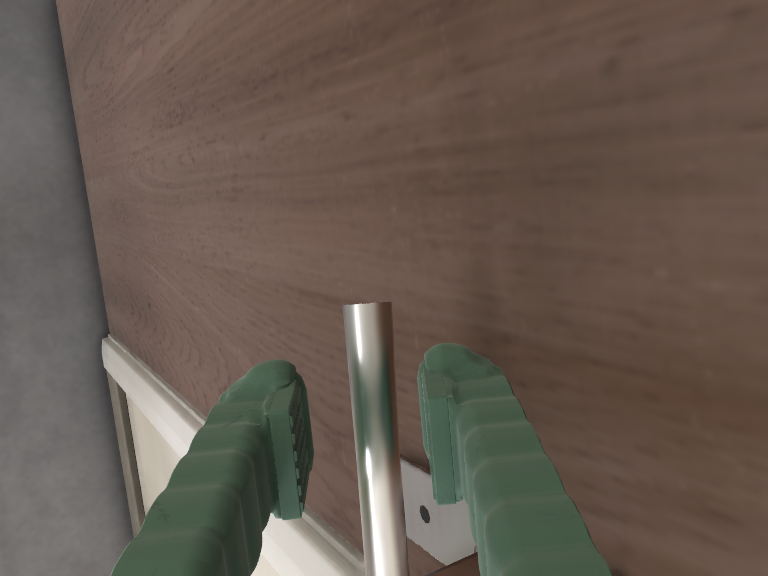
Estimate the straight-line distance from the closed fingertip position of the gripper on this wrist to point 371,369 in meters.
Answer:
0.016

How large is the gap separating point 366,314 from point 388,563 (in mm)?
86

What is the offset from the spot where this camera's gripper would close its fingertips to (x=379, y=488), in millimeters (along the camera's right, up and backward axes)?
(5, -25, -4)

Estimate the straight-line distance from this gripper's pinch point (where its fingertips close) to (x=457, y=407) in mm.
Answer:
47

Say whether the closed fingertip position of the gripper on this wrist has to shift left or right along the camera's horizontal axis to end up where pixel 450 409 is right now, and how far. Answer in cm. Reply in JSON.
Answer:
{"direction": "right", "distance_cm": 2.5}

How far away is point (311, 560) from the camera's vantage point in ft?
1.465

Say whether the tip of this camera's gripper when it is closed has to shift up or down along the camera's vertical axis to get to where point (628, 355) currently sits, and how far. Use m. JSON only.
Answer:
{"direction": "up", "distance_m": 0.022}

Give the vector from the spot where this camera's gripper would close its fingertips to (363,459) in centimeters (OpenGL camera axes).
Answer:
(-0.1, -1.5, -0.5)

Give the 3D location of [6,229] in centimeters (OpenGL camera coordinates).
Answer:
(-58.2, 9.0, -107.5)

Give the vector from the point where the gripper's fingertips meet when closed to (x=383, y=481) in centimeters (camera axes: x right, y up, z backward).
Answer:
(0.6, -2.2, -0.3)

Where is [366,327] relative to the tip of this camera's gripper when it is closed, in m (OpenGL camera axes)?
(0.000, 0.029, -0.002)

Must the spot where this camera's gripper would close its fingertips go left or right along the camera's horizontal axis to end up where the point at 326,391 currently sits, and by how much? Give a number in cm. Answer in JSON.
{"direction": "left", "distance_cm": 2.8}

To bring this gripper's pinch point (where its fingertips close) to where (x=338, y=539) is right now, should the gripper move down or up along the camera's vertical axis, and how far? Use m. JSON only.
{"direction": "down", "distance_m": 0.115}

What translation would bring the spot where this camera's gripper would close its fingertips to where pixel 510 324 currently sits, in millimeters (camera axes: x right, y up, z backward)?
(53, 29, -28)

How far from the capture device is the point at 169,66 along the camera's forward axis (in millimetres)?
591

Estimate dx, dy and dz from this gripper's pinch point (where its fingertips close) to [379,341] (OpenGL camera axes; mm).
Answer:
(5, 25, -3)

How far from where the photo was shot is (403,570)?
0.244 metres

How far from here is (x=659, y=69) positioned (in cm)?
18.6
